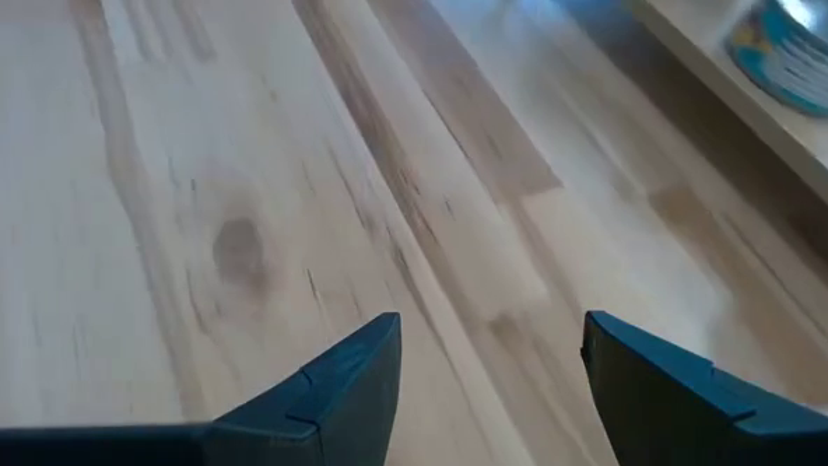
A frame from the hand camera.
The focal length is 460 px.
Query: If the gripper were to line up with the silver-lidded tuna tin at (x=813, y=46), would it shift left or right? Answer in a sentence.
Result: It's right for the silver-lidded tuna tin at (x=813, y=46).
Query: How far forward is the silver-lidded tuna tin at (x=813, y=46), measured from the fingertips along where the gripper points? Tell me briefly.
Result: 0.157 metres in the pointing direction.
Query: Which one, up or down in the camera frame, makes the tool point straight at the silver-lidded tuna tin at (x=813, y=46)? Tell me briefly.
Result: Up, in the camera frame.
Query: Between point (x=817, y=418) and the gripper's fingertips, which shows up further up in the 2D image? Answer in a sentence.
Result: In the 2D image, the gripper's fingertips appear further up.
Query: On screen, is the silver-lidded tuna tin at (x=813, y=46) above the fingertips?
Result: Yes.
